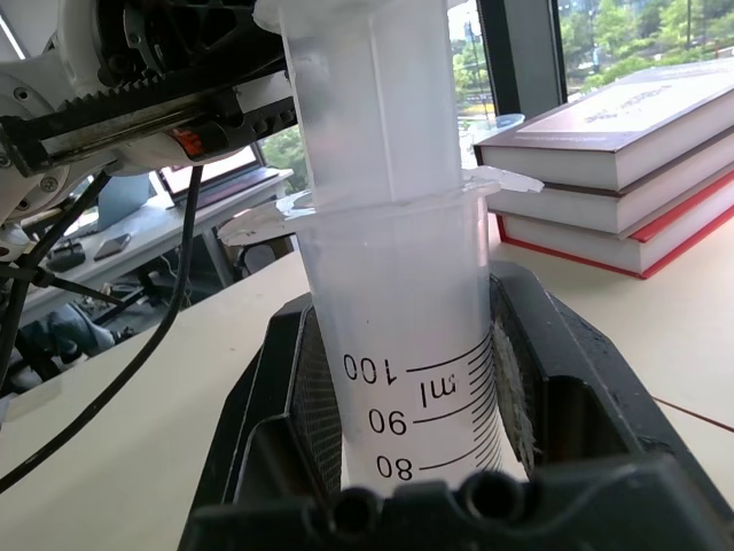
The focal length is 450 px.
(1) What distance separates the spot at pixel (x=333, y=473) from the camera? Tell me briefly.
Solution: 7.0 centimetres, roughly.
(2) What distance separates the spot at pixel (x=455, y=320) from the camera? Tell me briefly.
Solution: 7.5 centimetres, roughly.
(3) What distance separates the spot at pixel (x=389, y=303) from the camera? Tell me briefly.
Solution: 7.3 centimetres, roughly.
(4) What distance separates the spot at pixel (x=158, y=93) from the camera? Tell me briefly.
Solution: 11.3 centimetres, roughly.
